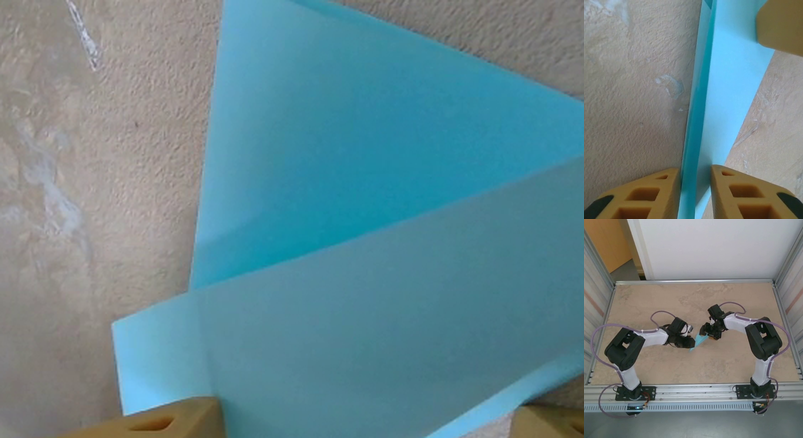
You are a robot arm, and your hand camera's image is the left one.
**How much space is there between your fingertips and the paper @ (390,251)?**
roughly 32 mm

